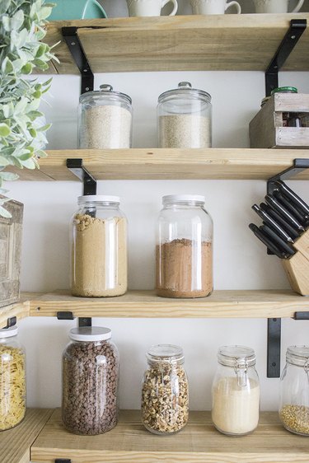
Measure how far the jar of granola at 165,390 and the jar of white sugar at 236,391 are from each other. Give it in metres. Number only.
0.17
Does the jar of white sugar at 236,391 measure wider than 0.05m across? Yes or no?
Yes.
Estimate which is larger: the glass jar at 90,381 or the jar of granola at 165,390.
glass jar
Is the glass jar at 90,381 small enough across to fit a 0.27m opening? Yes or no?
Yes.
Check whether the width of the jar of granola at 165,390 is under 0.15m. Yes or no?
Yes.
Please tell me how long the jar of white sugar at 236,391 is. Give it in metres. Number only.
0.22
